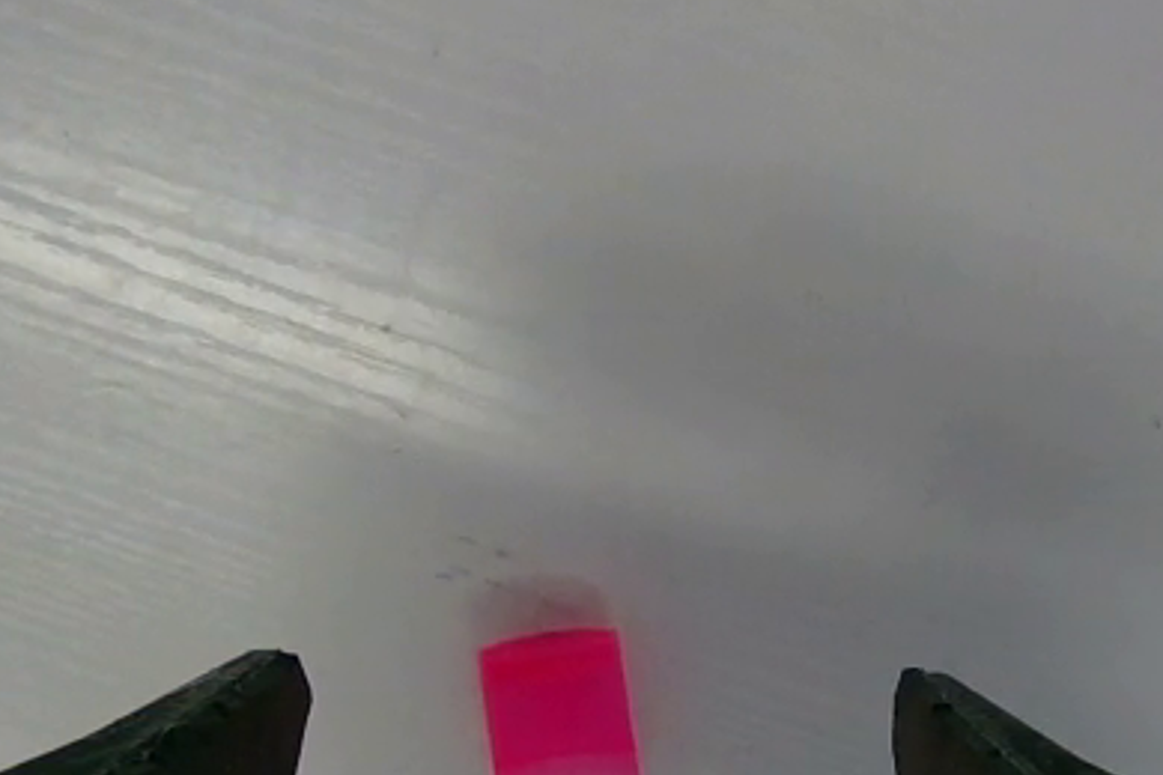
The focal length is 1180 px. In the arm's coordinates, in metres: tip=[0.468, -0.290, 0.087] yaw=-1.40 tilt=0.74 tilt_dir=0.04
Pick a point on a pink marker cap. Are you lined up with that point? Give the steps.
Pink marker cap: at (562, 734)
Where the gripper would land if lowered straight down: (561, 594)
Offset right in the image ≈ 0.000 m
Offset up in the image ≈ -0.023 m
Image right, in the arm's axes = (cos(yaw), sin(yaw)) = (cos(-1.40), sin(-1.40)) = (0.170, -0.985)
Image up, in the arm's axes = (-sin(yaw), cos(yaw)) = (0.985, 0.170)
Move = offset right × image right + offset up × image up = 0.000 × (0.170, -0.985) + (-0.023) × (0.985, 0.170) = (-0.023, -0.004) m
New position = tip + move = (0.468, -0.290) + (-0.023, -0.004) = (0.445, -0.294) m
Length of the move = √((-0.023)² + (-0.004)²) = 0.023 m
Lined up (within 0.02 m)? 0.023 ≥ 0.02, so no
